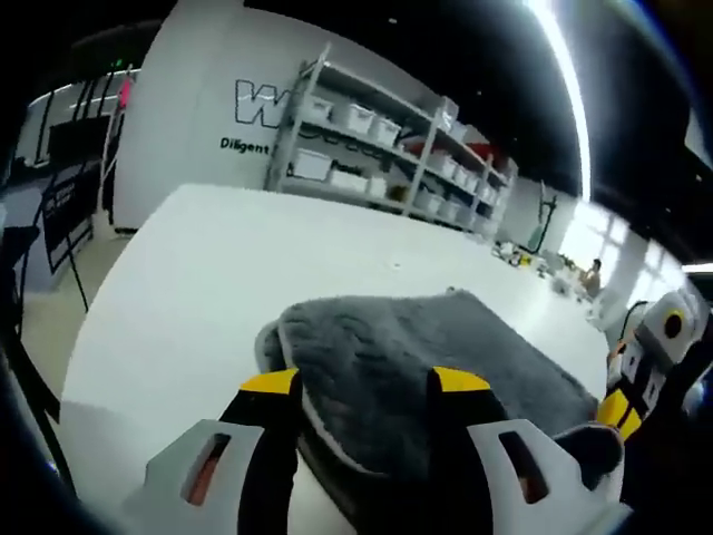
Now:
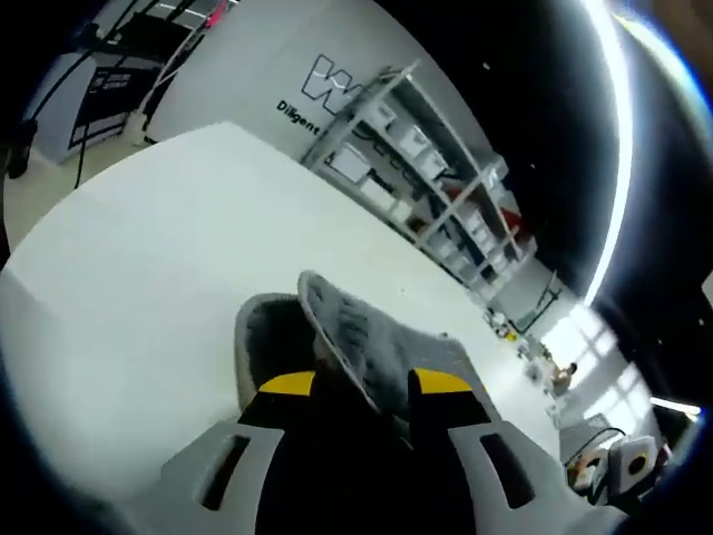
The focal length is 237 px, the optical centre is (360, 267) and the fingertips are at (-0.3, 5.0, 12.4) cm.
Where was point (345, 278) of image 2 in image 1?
[341, 279]
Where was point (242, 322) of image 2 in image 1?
[260, 352]
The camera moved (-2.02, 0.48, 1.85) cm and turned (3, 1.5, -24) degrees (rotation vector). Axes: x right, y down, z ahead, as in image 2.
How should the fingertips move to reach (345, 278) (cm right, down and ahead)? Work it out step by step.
Same point in image 1: (341, 279)
Lens distortion: too large to triangulate
Depth by eye ≈ 33.1 cm
Right of the camera = (x - centre x) * depth / focal length = (345 - 360) * 33.1 / 237 = -2.1 cm
Down from the camera = (y - centre y) * depth / focal length = (278 - 267) * 33.1 / 237 = 1.5 cm
From the fingertips = (right, down, depth) - fingertips = (-2.1, 1.5, 33.1) - (-0.3, 5.0, 12.4) = (-1.8, -3.5, 20.7) cm
If I closed now, would that point be between the fingertips? no
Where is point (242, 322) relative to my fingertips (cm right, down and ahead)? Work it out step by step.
Same point in image 1: (260, 352)
Lens distortion: too large to triangulate
Depth by eye ≈ 14.1 cm
Right of the camera ≈ -7.8 cm
Down from the camera ≈ 3.7 cm
From the fingertips = (right, down, depth) - fingertips = (-7.8, 3.7, 14.1) - (-0.3, 5.0, 12.4) = (-7.5, -1.3, 1.7) cm
If I closed now, would that point be between the fingertips? no
